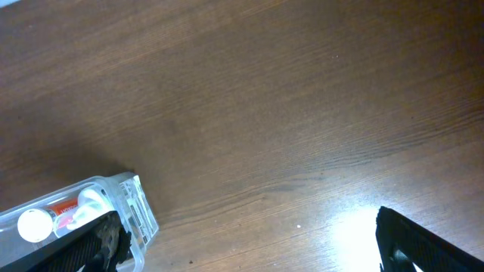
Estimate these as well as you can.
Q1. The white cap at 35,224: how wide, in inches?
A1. 1.4

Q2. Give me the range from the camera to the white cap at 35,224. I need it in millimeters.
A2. 250

